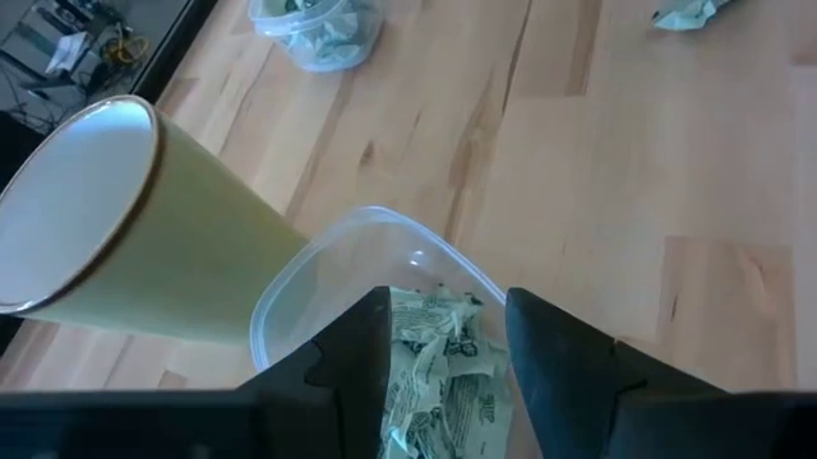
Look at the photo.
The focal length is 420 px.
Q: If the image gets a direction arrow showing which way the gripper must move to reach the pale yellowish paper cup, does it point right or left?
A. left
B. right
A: A.
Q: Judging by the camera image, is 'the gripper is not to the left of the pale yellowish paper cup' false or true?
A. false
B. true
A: B.
